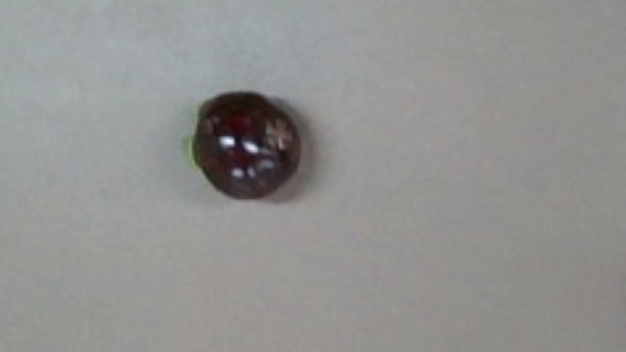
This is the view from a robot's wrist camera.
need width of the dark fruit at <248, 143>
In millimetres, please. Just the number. 62
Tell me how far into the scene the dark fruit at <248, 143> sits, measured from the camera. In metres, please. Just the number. 0.553
